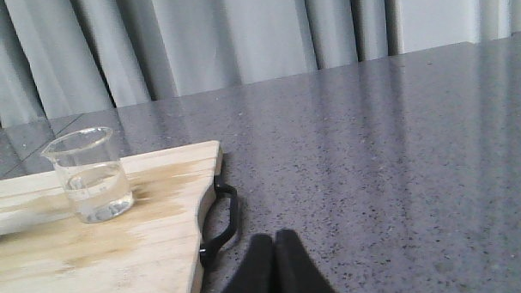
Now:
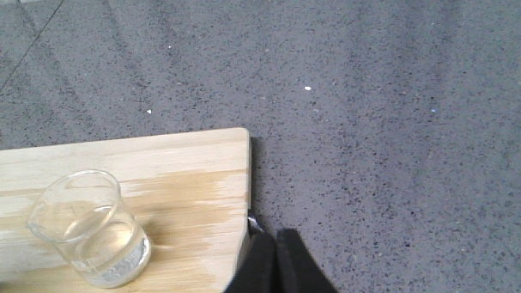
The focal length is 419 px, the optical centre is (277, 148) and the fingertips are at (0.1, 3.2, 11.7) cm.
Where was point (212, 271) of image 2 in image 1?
[181, 203]
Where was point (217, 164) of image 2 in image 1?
[192, 158]
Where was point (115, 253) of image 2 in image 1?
[105, 191]
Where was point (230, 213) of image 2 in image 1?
[199, 177]
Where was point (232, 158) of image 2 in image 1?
[204, 153]
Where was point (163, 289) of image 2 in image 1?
[140, 216]
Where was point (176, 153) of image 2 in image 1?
[161, 158]
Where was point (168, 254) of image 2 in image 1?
[147, 201]
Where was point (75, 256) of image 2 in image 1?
[75, 186]
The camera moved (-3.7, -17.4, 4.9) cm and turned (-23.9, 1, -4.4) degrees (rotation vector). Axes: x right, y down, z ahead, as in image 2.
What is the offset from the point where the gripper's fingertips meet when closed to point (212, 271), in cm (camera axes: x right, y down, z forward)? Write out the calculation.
Same point in image 1: (181, 203)
Lens distortion: small
With the camera's turn undone = (181, 203) rotated by (23.9, -1, 4.4) degrees = (172, 16)
Parallax in y = 16 − 271 = -255 px
Pixels from centre = 16 − 148 = -132 px
Depth = (focal length × move down − pixels from centre × move ahead) / parallax = (419 × (-17.4) − (-132) × 4.9) / (-255) = (-7290.6 − (-646.8)) / (-255) = -6643.8 / (-255) = 26.1 cm
Right of the camera = (x − centre x) × depth / focal length = (212 − 277) × 26.1 / 419 = -4.0 cm
Down from the camera = (y − centre y) × depth / focal length = (271 − 148) × 26.1 / 419 = 7.7 cm
Offset = (right, down, depth) − fingertips = (-4.0, 7.7, 26.1) − (0.1, 3.2, 11.7) = (-4.1, 4.5, 14.4) cm
If I closed now, would that point be between the fingertips? no
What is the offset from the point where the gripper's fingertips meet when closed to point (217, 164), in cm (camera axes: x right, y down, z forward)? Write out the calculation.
Same point in image 1: (192, 158)
Lens distortion: small
With the camera's turn undone = (192, 158) rotated by (23.9, -1, 4.4) degrees = (183, -34)
Parallax in y = -34 − 164 = -198 px
Pixels from centre = -34 − 148 = -182 px
Depth = (focal length × move down − pixels from centre × move ahead) / parallax = (419 × (-17.4) − (-182) × 4.9) / (-198) = (-7290.6 − (-891.8)) / (-198) = -6398.8 / (-198) = 32.3 cm
Right of the camera = (x − centre x) × depth / focal length = (217 − 277) × 32.3 / 419 = -4.6 cm
Down from the camera = (y − centre y) × depth / focal length = (164 − 148) × 32.3 / 419 = 1.2 cm
Offset = (right, down, depth) − fingertips = (-4.6, 1.2, 32.3) − (0.1, 3.2, 11.7) = (-4.7, -2.0, 20.6) cm
If I closed now, would that point be between the fingertips? no
